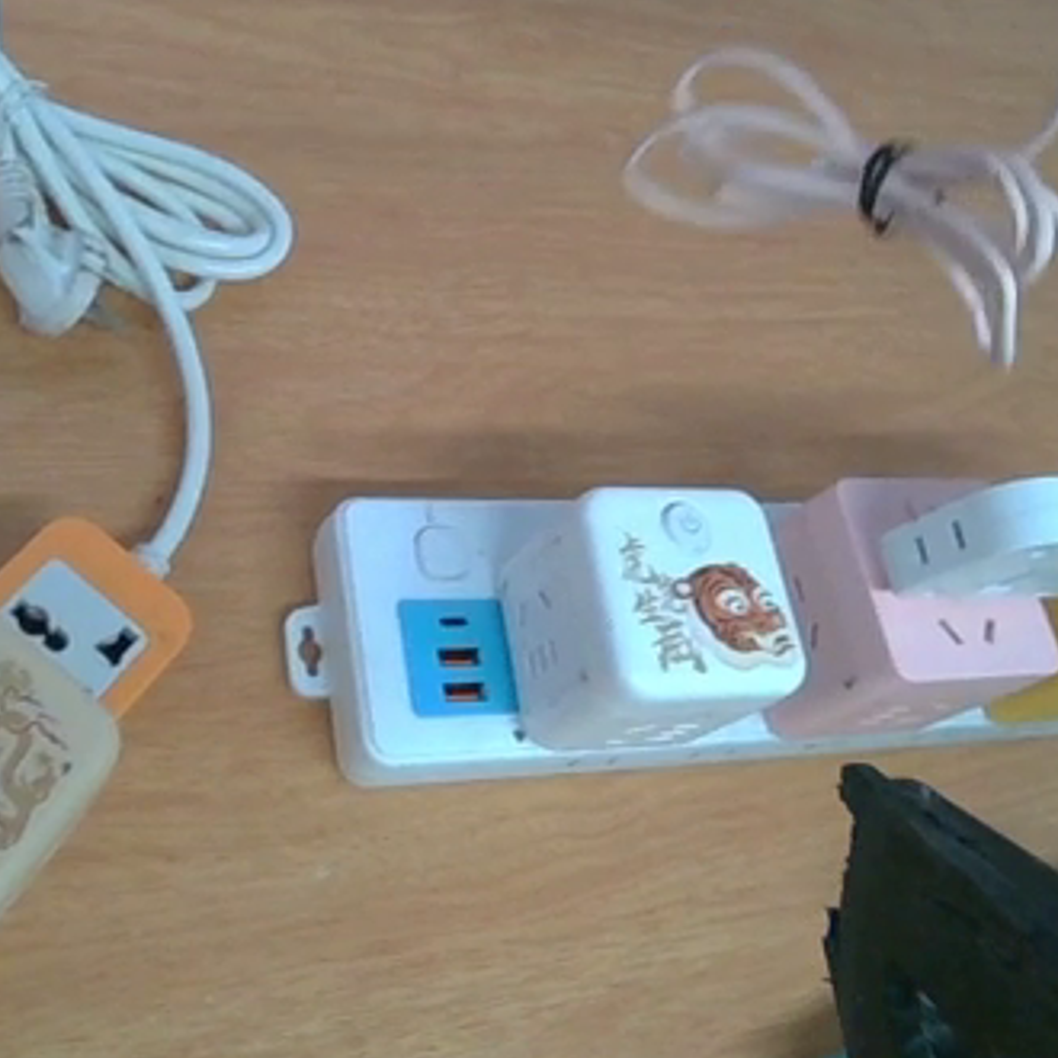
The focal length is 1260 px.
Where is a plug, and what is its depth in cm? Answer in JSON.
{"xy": [649, 620], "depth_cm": 30.8}
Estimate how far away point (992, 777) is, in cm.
42.8
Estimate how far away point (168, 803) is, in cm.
33.8
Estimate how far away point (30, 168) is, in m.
0.397
